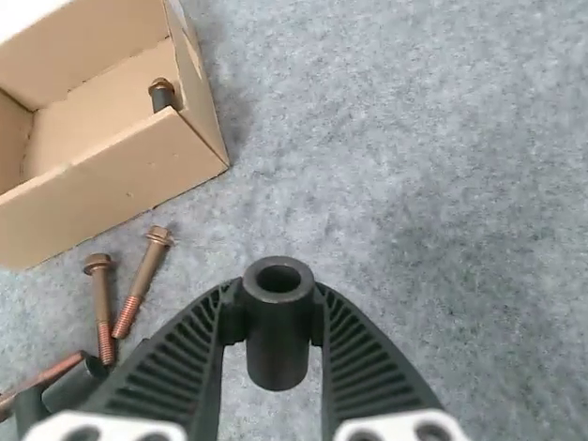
1. Between the black sleeve at pixel <276, 335> and the box at pixel <97, 156>, what's the distance?
(A) 0.191 m
(B) 0.726 m
(C) 0.373 m
A
2. Between pixel <34, 281> and pixel <111, 293>, what's the distance?
(A) 0.037 m
(B) 0.018 m
(C) 0.077 m
(D) 0.009 m
C
3. Between pixel <433, 21> and pixel <182, 289>, what's the distance?
(A) 0.254 m
(B) 0.127 m
A
4. Between pixel <160, 40> and pixel <21, 220>, what's the distance?
(A) 0.060 m
(B) 0.114 m
(C) 0.214 m
(D) 0.032 m
C
5. I want to know how far the box at pixel <97, 156> is from the camera.
(A) 0.255 m
(B) 0.094 m
(C) 0.057 m
(D) 0.155 m
A
6. Say whether the black sleeve at pixel <276, 335> sits closer to the lens than pixel <182, 289> does.
(A) No
(B) Yes
B
7. please estimate depth for pixel <21, 220>
(A) 0.403 m
(B) 0.281 m
B
8. Is pixel <111, 293> farther from the camera than pixel <160, 40>, or is it the other way around?
(A) pixel <160, 40>
(B) pixel <111, 293>
A
